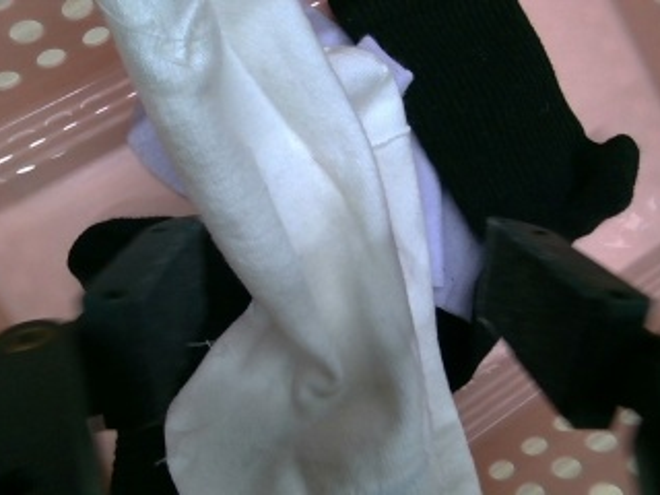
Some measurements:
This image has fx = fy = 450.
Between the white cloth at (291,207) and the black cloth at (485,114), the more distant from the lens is the black cloth.
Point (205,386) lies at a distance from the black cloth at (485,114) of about 136 millimeters.
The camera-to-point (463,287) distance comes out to 168 millimeters.
